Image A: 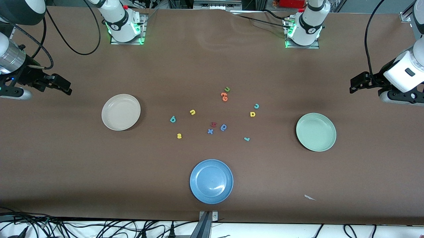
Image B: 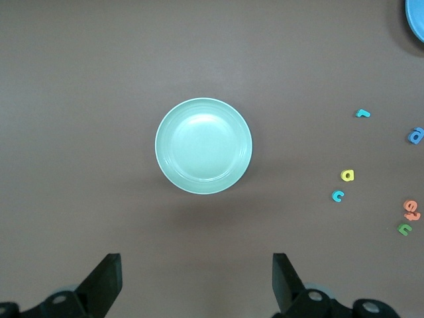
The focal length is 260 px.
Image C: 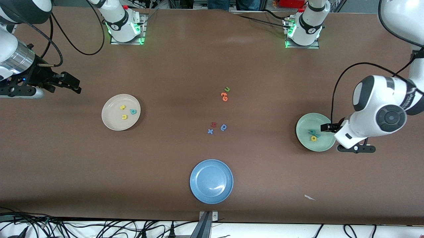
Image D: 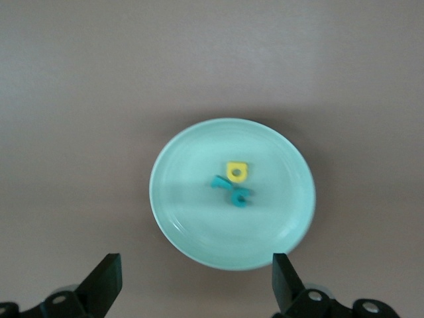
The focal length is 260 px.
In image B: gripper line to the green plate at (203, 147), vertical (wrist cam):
6.1 cm up
